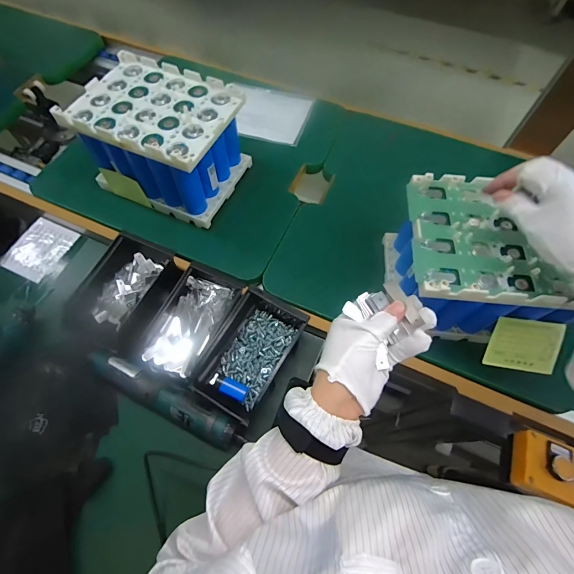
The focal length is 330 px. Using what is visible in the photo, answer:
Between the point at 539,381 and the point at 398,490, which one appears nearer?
the point at 398,490

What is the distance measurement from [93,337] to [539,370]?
2.144 feet

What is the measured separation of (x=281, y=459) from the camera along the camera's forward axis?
0.322 m

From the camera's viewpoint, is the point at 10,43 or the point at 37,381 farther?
the point at 10,43

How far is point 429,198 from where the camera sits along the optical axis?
440 mm

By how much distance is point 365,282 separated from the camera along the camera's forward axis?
0.803 metres

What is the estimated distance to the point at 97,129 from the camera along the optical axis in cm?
48.3

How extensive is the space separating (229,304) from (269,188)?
11.28 inches

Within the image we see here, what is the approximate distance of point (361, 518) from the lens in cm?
25.9

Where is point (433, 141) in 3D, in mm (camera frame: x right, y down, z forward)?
(323, -320, 729)

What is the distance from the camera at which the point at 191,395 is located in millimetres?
473

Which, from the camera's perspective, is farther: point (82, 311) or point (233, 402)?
point (82, 311)

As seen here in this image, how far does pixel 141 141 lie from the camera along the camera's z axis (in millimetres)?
482

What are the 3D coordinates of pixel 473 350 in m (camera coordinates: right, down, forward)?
(0.278, 0.095, 0.496)

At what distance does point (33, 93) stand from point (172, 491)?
918 millimetres

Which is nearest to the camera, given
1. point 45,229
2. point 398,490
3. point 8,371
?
point 398,490

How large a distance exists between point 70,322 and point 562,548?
24.56 inches

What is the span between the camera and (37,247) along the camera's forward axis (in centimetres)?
62.6

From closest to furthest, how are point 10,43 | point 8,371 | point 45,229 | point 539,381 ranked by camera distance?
point 539,381 → point 8,371 → point 45,229 → point 10,43

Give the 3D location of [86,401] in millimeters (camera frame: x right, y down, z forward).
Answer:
(-305, 174, 505)

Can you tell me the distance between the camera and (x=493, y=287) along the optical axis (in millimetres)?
388

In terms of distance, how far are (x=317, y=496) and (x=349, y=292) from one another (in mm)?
553

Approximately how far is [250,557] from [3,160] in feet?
2.914
